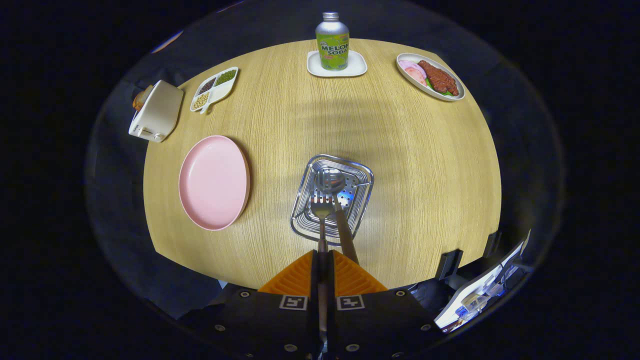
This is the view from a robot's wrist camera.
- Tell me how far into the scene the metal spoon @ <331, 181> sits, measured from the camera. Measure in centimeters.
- Roughly 26 cm from the viewpoint.
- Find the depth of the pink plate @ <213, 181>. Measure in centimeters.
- That's 29 cm.
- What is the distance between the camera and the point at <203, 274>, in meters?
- Looks like 0.31 m.
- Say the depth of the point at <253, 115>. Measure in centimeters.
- Depth: 29 cm.
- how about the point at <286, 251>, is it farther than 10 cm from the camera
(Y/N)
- Y.
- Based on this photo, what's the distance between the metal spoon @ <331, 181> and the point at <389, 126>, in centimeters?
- Roughly 16 cm.
